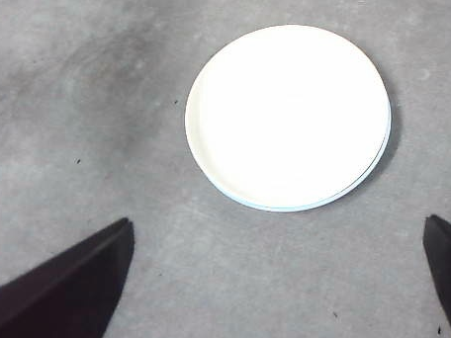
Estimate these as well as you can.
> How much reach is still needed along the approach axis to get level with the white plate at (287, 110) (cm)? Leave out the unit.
34.1
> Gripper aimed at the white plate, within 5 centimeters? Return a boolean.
False
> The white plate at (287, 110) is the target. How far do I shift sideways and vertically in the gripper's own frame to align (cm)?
0.9 to the right, 8.5 down
